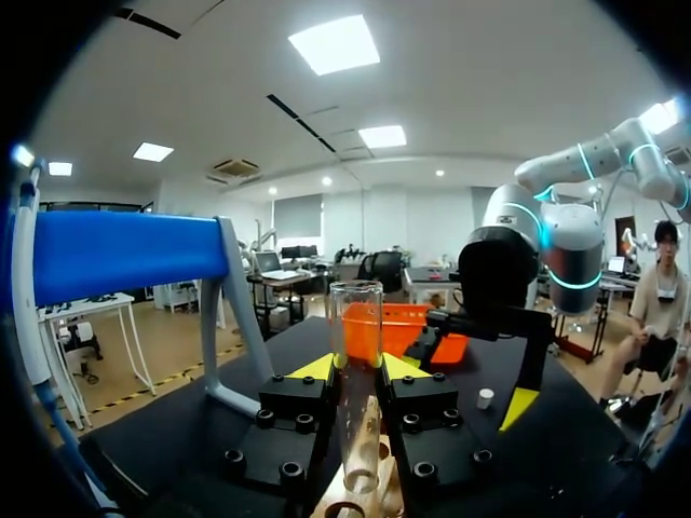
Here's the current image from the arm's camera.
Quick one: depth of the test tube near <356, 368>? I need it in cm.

9.5

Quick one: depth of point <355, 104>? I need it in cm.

205.0

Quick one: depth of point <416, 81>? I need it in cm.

159.1

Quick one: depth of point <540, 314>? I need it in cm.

15.3

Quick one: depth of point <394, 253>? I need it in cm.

343.4

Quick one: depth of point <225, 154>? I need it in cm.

287.4

